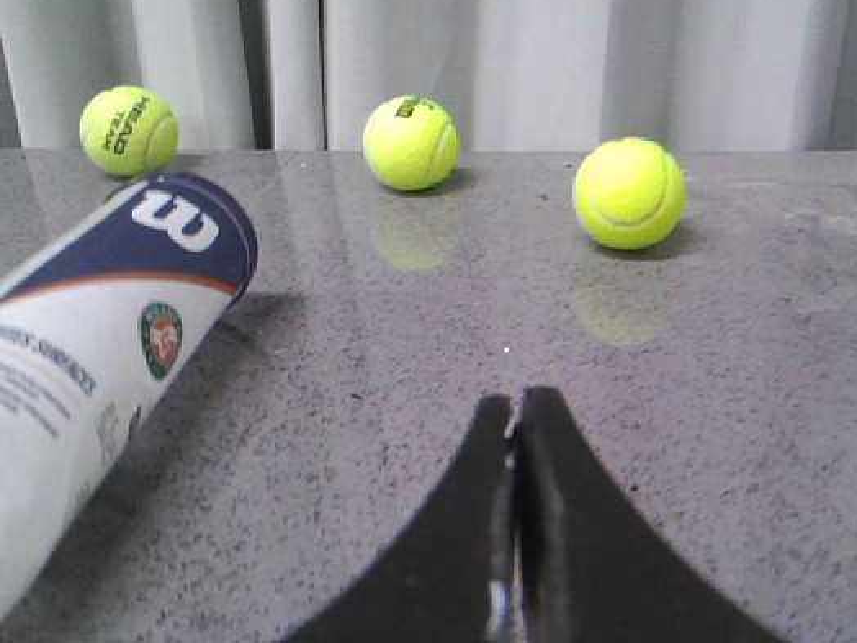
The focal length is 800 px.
Tell me the gap between the fingertips and the can at (100, 365).
a: 458 millimetres b: 219 millimetres c: 105 millimetres d: 50 millimetres
b
